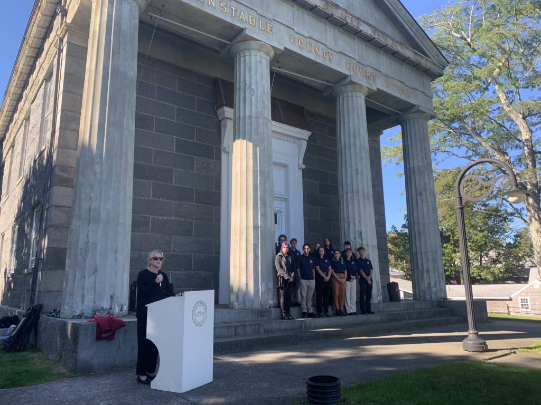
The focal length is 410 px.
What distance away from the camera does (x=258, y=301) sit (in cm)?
1019

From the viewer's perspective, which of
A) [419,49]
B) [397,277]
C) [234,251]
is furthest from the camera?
[397,277]

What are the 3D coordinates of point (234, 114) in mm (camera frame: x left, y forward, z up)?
(1008, 11539, 2486)

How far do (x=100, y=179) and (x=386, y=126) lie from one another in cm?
1440

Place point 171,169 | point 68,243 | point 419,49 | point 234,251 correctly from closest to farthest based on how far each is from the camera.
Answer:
point 68,243 < point 234,251 < point 171,169 < point 419,49

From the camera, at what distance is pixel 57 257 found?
10.1 metres

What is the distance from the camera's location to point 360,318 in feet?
37.7

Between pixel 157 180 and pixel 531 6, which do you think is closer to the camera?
pixel 157 180

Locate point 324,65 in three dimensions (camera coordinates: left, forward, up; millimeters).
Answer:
(-1767, 13453, 4518)

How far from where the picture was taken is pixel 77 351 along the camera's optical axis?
648cm

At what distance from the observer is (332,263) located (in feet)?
38.6

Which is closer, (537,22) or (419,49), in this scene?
(419,49)

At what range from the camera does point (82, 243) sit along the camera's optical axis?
7.81 metres

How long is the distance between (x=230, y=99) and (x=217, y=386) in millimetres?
10599

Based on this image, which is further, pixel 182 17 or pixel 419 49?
pixel 419 49

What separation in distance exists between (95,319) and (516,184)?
8.49 meters

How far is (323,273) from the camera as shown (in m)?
11.1

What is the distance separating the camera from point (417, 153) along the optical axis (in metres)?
16.4

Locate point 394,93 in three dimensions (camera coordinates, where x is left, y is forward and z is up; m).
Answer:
(-4.77, 15.64, 4.20)

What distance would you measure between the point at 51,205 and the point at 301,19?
30.3 ft

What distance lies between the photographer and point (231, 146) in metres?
14.2

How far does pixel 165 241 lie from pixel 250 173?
139 inches

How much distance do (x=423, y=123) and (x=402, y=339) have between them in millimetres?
10070
